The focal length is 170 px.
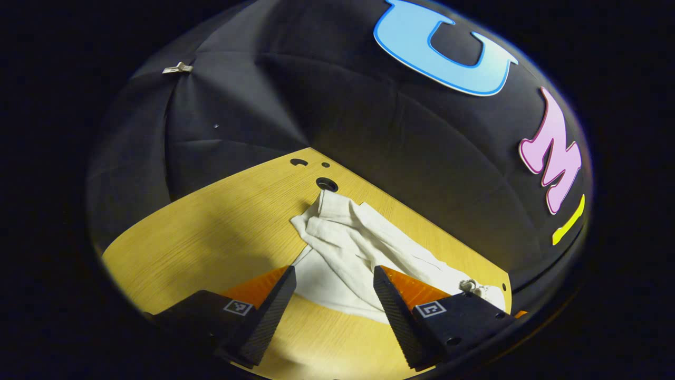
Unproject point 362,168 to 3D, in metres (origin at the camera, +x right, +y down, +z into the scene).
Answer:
(0.072, -0.076, 0.472)

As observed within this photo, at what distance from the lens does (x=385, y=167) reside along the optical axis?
1.403 ft

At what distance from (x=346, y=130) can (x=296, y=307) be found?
42.2cm

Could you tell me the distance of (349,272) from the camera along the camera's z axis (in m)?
0.212

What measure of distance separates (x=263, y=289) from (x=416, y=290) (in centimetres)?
10.6

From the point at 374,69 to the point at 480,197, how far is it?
43.5cm

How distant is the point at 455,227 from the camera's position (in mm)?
430

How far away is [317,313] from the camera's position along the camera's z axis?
14.9 centimetres

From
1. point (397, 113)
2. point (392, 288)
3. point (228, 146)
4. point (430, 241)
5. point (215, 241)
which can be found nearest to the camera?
point (392, 288)

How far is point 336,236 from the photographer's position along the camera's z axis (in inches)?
9.37

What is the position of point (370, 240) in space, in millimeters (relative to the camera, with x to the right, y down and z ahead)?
(50, 83, 238)

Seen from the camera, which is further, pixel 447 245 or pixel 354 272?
pixel 447 245

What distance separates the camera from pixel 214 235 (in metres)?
0.173

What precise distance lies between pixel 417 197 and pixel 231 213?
0.444 m

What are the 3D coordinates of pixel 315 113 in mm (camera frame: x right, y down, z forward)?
(-59, -235, 399)

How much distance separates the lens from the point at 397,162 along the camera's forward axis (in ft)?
1.303

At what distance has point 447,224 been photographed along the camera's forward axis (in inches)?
17.25

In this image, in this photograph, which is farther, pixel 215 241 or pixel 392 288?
pixel 215 241

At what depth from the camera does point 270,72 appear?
32.3 cm

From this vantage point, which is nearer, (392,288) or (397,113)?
(392,288)

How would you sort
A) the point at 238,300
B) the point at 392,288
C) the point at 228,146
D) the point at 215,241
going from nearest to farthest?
the point at 238,300 → the point at 392,288 → the point at 215,241 → the point at 228,146

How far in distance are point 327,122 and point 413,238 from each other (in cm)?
39.2

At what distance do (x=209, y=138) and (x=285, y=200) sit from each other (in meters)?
0.405
